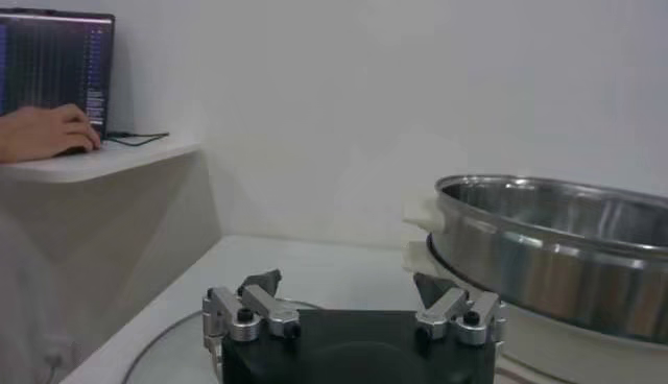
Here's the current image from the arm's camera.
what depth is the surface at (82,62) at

About 72.1 cm

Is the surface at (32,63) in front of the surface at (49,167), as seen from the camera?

No

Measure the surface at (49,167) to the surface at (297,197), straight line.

About 43.8 cm

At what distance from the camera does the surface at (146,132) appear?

About 78.0 cm

